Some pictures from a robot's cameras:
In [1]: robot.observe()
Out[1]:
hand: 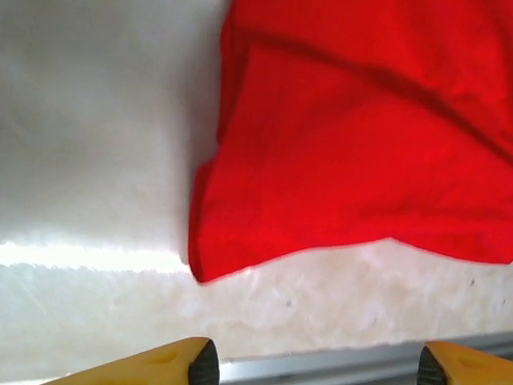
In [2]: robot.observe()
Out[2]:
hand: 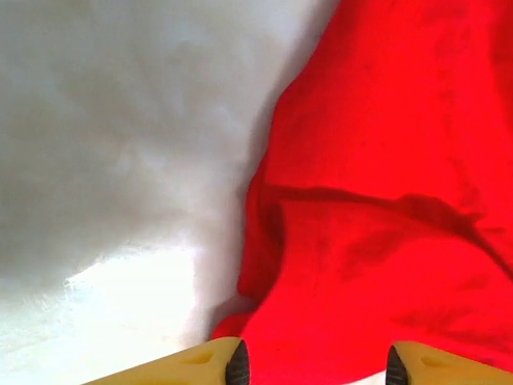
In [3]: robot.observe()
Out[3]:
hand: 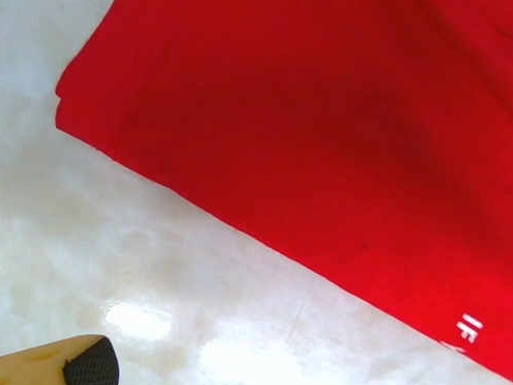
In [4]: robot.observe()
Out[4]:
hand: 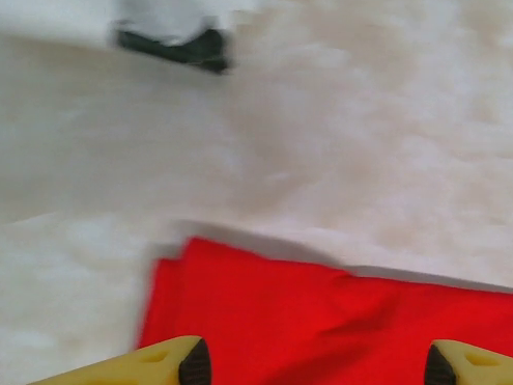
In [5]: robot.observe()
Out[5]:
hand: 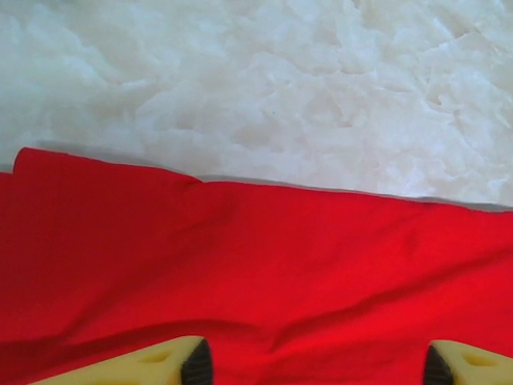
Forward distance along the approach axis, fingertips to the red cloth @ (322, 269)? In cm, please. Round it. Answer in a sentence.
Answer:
To be level with the red cloth @ (322, 269), the gripper must still advance 14 centimeters.
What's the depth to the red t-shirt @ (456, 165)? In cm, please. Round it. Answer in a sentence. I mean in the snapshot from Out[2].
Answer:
Seen from the camera, the red t-shirt @ (456, 165) lies at a depth of 17 centimeters.
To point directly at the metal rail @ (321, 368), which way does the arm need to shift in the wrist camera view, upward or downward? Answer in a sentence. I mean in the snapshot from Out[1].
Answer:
In the wrist camera image, pointing straight at the metal rail @ (321, 368) requires the gripper to move down.
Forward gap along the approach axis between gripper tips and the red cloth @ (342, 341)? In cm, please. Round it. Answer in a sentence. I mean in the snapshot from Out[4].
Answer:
The approach-axis offset between the TCP and the red cloth @ (342, 341) is 9 centimeters.
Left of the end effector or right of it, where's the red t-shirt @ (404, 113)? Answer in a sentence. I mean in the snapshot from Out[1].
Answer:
The red t-shirt @ (404, 113) lies to the gripper's right.
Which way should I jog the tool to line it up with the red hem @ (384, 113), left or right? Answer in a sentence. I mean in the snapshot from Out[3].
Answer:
Horizontally, the red hem @ (384, 113) is offset from the gripper to the right.
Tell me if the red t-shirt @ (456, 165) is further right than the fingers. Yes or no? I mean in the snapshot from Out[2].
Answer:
Yes.
